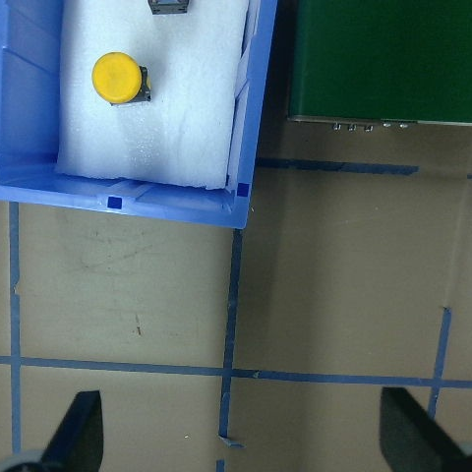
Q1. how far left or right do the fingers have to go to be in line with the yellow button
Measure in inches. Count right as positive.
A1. -3.2

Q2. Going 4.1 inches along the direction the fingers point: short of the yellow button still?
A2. yes

